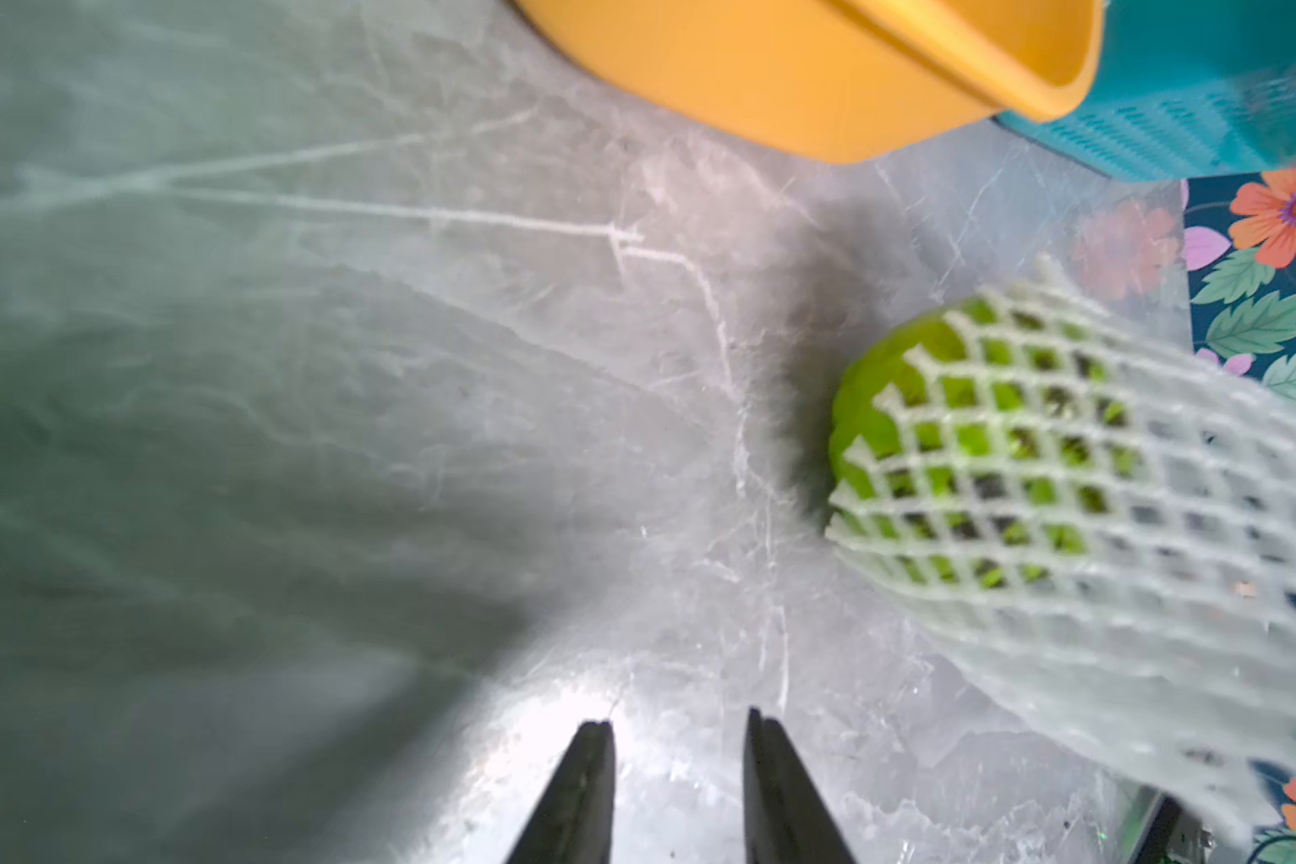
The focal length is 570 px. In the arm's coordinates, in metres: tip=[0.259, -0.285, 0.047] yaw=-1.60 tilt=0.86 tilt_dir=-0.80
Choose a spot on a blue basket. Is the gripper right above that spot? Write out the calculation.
Blue basket: pixel (1236, 84)
Where the gripper would land: (586, 692)
Offset right in the image ≈ 0.198 m
Offset up in the image ≈ 0.170 m
Image right, in the arm's axes = (cos(yaw), sin(yaw)) = (cos(-1.60), sin(-1.60)) = (-0.029, -1.000)
Image up, in the arm's axes = (-sin(yaw), cos(yaw)) = (1.000, -0.029)
Move = offset right × image right + offset up × image up = 0.198 × (-0.029, -1.000) + 0.170 × (1.000, -0.029) = (0.164, -0.203) m
Goal = tip + move = (0.259, -0.285) + (0.164, -0.203) = (0.423, -0.488) m
Length of the move = √(0.164² + (-0.203)²) = 0.261 m
Lined up (within 0.02 m)? 0.261 ≥ 0.02, so no
